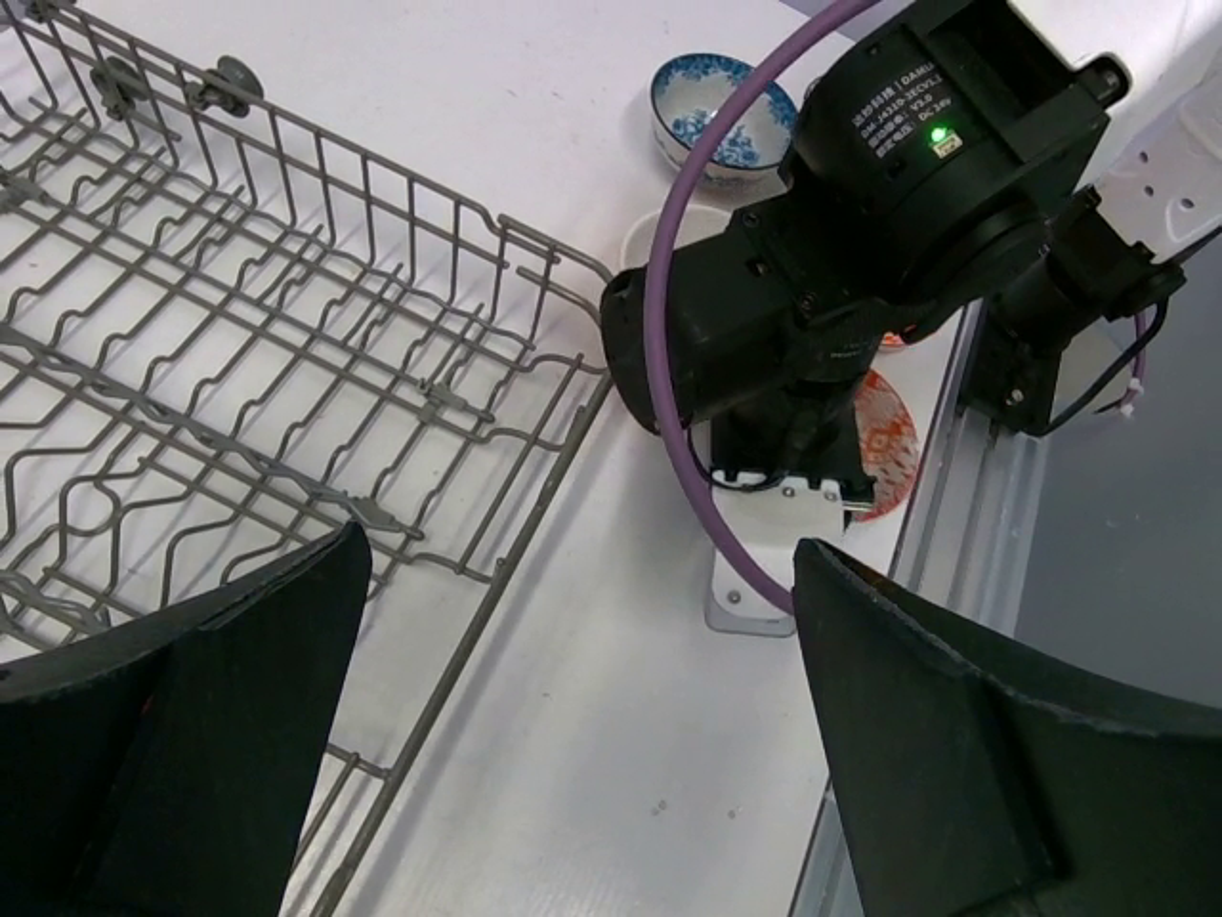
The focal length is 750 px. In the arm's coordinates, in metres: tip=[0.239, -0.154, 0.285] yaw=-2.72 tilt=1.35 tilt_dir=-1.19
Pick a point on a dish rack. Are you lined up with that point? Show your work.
Dish rack: pixel (249, 344)
Where the gripper would land if lowered straight down: (493, 726)
Gap right in the picture ≈ -0.164 m
Gap up in the picture ≈ 0.208 m
Picture right, in the arm's axes = (cos(yaw), sin(yaw)) = (cos(-2.72), sin(-2.72)) = (-0.912, -0.409)
Picture up, in the arm's axes = (-sin(yaw), cos(yaw)) = (0.409, -0.912)
Move = gap right · picture right + gap up · picture up = -0.164 · (-0.912, -0.409) + 0.208 · (0.409, -0.912) = (0.235, -0.123) m
New position = tip + move = (0.239, -0.154) + (0.235, -0.123) = (0.474, -0.277) m
Distance to move = √(0.235² + (-0.123)²) = 0.265 m
Lined up (within 0.02 m)? 0.265 ≥ 0.02, so no
